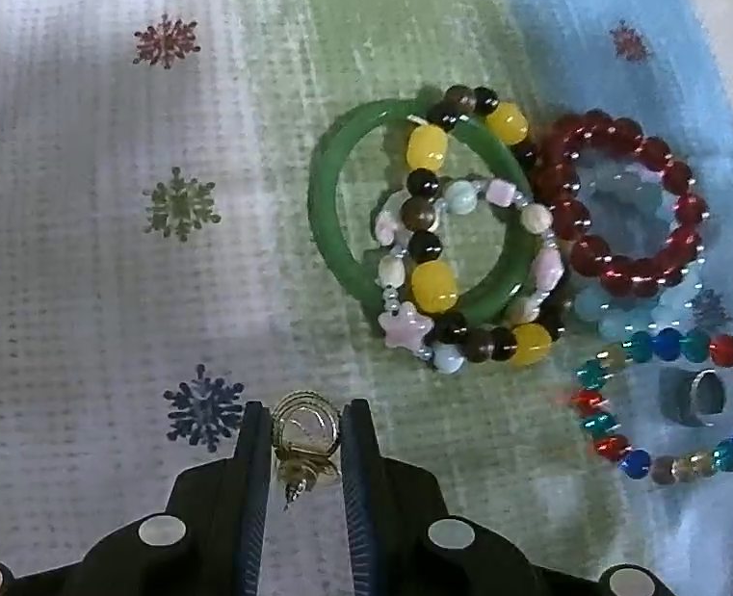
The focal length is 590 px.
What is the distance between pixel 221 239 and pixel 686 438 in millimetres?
175

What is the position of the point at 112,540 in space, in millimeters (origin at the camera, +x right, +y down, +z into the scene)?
(-35, 35, 74)

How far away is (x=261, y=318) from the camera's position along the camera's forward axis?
0.162m

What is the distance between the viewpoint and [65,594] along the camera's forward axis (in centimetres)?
6.5

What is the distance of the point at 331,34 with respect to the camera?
0.614 ft

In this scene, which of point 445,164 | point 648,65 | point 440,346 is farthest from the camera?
point 648,65

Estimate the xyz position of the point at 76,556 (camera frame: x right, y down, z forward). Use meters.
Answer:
(-0.074, 0.069, 0.132)

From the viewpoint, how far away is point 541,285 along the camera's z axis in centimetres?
18.0

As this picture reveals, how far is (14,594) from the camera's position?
0.202ft

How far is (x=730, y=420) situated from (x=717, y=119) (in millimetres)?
134

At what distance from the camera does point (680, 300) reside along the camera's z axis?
20.3 centimetres

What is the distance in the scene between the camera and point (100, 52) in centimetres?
16.5

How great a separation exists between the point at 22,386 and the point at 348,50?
0.147 m

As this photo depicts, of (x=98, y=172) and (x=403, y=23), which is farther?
(x=403, y=23)

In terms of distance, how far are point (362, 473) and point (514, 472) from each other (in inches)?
3.61

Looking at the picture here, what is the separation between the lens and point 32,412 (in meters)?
0.138

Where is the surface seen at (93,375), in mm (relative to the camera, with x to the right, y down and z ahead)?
(-72, 21, 145)

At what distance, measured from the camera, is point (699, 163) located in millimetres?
221

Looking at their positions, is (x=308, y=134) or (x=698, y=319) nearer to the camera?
(x=308, y=134)

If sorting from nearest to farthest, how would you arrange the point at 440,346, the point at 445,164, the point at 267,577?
the point at 267,577 → the point at 440,346 → the point at 445,164

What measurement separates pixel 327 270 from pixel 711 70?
21.9 centimetres

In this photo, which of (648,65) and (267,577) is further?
(648,65)

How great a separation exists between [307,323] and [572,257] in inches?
3.46
